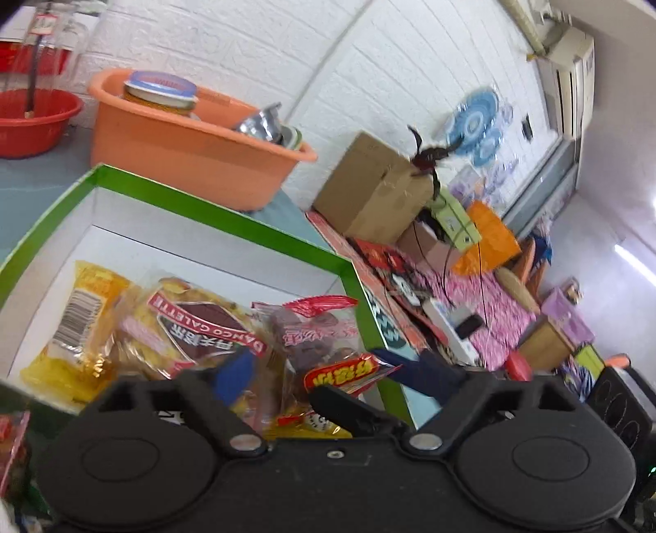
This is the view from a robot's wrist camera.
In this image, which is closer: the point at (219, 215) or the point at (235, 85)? the point at (219, 215)
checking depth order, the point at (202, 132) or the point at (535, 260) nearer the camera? the point at (202, 132)
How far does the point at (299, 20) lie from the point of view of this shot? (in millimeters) approx. 408 millimeters
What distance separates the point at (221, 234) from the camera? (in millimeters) approx. 266 millimeters
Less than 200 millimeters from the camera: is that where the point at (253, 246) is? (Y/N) N
